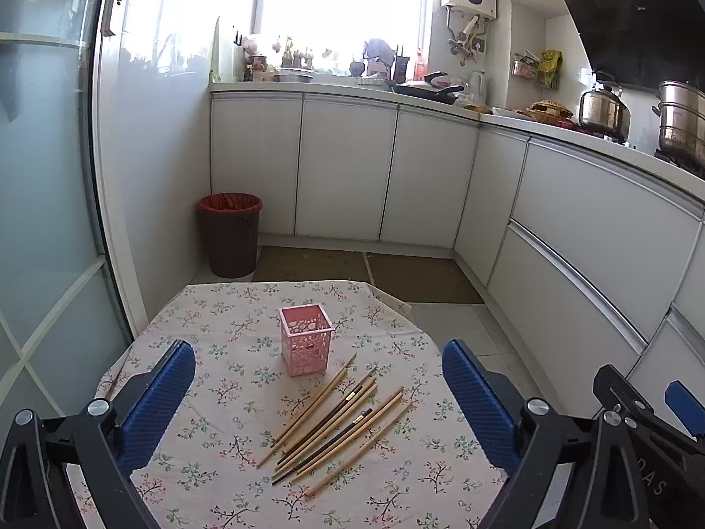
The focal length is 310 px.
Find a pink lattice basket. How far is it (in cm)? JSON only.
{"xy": [316, 336], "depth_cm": 48.2}
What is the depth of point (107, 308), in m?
0.475
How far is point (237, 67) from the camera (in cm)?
139.6
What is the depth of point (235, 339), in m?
0.583
